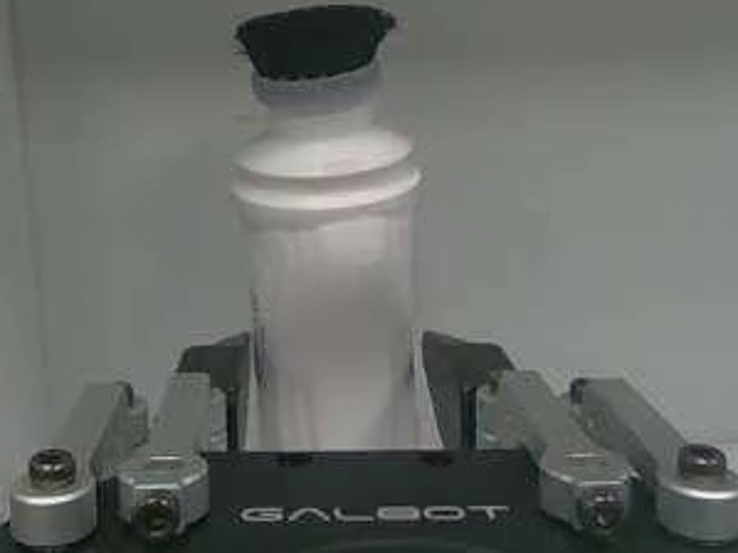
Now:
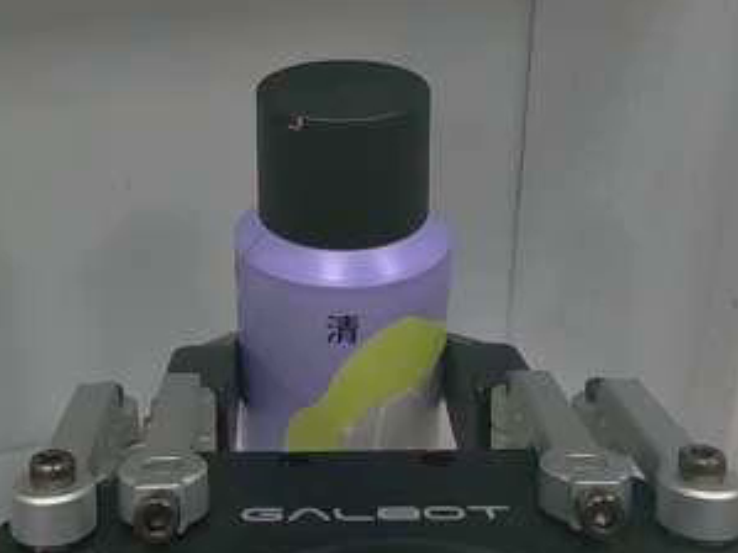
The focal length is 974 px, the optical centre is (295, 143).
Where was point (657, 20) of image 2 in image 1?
out of view
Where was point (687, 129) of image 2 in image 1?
out of view
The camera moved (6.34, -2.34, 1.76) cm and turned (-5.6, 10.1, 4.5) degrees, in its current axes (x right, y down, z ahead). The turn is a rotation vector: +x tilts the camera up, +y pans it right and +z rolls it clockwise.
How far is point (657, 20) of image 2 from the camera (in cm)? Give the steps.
Same point in image 1: out of view, so can't triangulate
Depth by eye ≈ 22.6 cm
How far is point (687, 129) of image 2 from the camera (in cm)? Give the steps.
Same point in image 1: out of view, so can't triangulate
Depth by eye ≈ 21.9 cm
